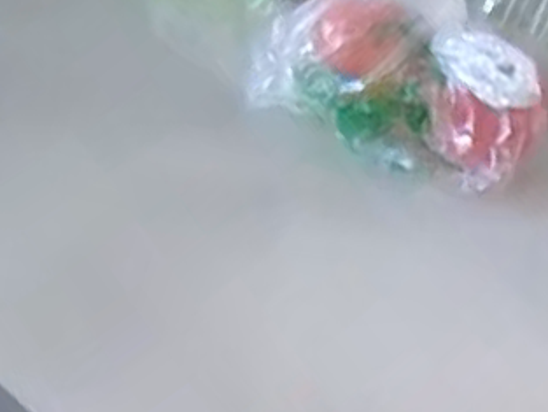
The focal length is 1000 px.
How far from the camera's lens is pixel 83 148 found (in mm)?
948

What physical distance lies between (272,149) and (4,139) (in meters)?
0.261

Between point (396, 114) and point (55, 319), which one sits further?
point (55, 319)

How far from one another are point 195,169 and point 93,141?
0.109 meters

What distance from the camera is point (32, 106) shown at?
35.25 inches

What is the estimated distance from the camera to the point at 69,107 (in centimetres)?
91.1

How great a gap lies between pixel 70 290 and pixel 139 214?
0.367 ft

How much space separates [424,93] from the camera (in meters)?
0.660

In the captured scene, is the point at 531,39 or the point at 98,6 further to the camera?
the point at 98,6

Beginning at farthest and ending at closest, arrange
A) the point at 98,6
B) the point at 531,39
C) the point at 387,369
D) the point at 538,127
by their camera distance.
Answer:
1. the point at 387,369
2. the point at 98,6
3. the point at 531,39
4. the point at 538,127

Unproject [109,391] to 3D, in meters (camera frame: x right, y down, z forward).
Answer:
(-0.179, 0.200, 1.094)

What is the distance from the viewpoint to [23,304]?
1032mm

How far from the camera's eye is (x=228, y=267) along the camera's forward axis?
106.8 centimetres

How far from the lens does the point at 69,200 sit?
0.982m

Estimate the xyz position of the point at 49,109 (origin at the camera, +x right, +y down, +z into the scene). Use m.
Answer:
(-0.205, -0.088, 0.906)

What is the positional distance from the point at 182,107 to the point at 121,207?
13.1 centimetres

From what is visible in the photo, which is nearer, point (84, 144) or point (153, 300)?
point (84, 144)

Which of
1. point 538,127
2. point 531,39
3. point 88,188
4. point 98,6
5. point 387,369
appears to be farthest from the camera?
point 387,369

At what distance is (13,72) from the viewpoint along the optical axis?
2.856 ft

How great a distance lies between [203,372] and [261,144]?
27.3cm

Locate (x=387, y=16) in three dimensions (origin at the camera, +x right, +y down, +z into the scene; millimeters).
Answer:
(75, -126, 664)

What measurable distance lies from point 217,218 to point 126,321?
0.151 metres

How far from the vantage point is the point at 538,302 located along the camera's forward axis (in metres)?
0.849
